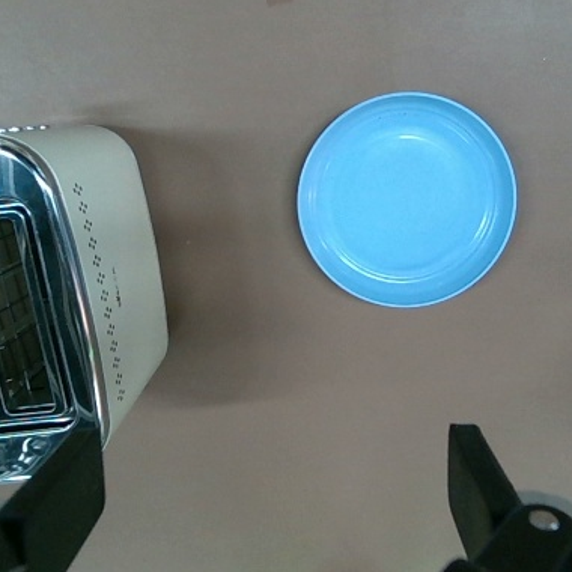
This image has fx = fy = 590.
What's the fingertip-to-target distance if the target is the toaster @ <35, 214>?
My estimate: 28.1 cm.
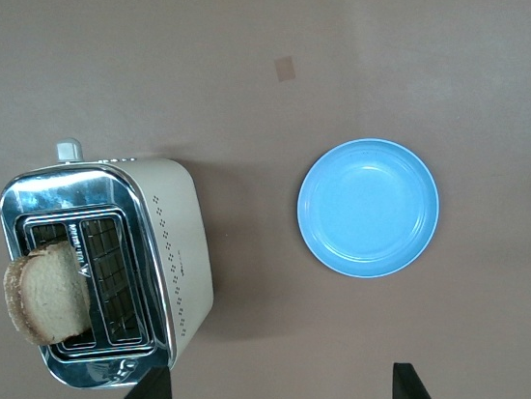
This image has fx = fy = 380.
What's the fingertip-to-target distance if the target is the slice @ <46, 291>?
My estimate: 32.3 cm.
